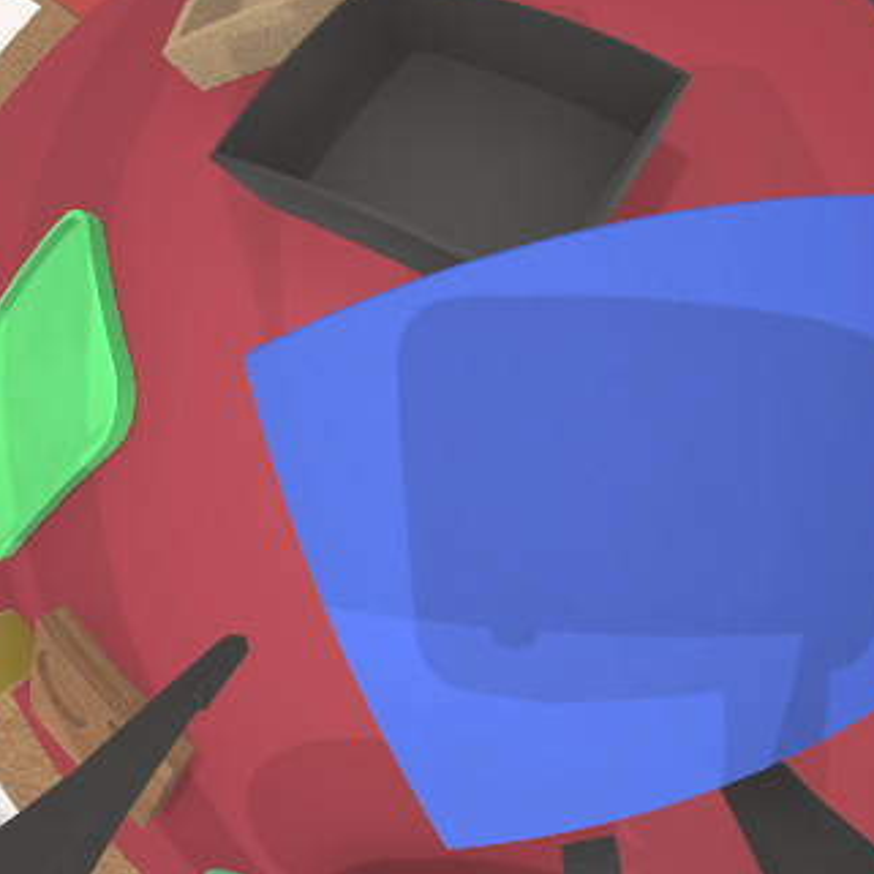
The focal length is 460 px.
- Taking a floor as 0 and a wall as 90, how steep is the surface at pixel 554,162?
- 0 degrees
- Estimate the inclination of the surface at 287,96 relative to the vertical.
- 0 degrees
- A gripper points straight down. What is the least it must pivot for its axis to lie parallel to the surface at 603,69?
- 0 degrees
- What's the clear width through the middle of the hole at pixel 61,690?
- 49 mm
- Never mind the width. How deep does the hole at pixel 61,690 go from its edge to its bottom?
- 7 mm
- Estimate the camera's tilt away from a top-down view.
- 10 degrees
